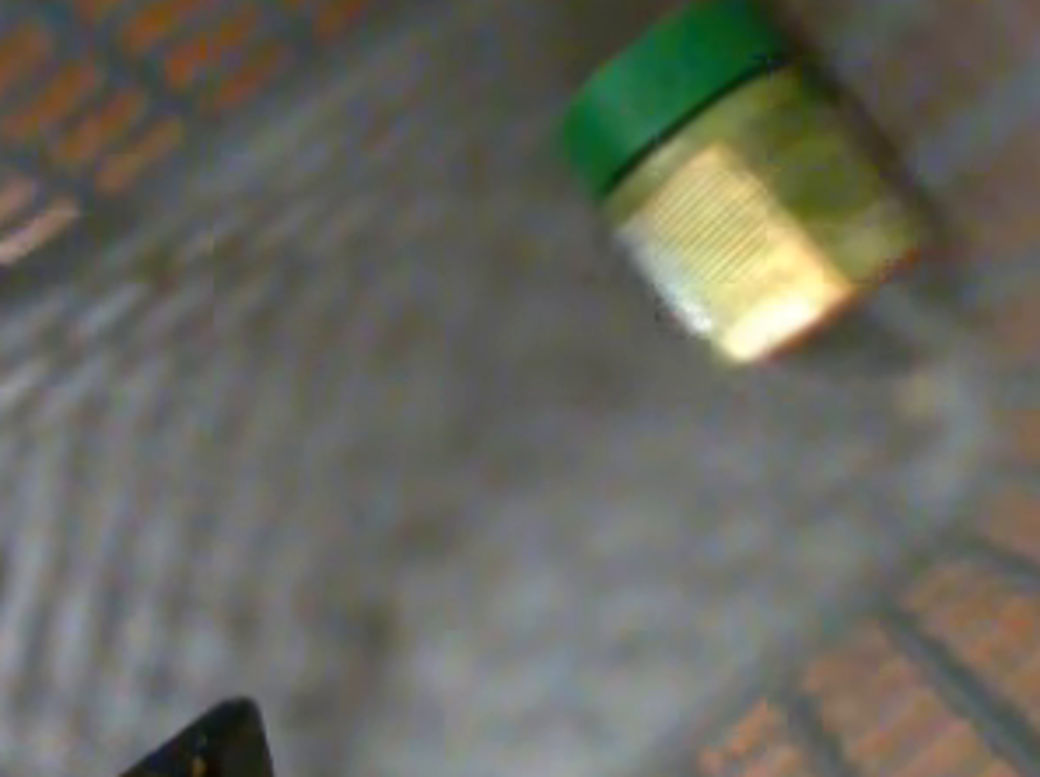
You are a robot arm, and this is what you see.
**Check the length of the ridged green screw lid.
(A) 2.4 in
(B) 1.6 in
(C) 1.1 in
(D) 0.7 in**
(A)

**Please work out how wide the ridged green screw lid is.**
0.9 in.

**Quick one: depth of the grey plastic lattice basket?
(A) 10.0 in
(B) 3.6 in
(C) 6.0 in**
(A)

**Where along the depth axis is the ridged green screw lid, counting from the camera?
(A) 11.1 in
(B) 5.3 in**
(A)

